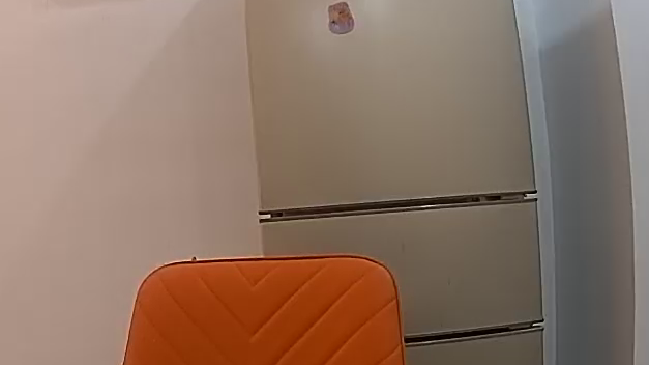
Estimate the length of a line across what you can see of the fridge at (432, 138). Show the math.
Real size ≈ 51.5 cm
Edge pixels: (255, 150), (529, 132)
Size in pixels = √((529 − 255)² + (150 − 132)²) = 275 px
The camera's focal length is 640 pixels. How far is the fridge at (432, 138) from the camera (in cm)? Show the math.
Distance from the camera = focal length × real size ÷ size in pixels = 640 × 51.5 ÷ 275 = 119.9 cm
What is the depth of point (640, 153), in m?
1.223
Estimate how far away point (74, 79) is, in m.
1.625
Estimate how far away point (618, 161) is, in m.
1.274
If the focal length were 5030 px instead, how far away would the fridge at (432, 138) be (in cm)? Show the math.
Distance from the camera = focal length × real size ÷ size in pixels = 5030 × 51.5 ÷ 275 = 942.0 cm
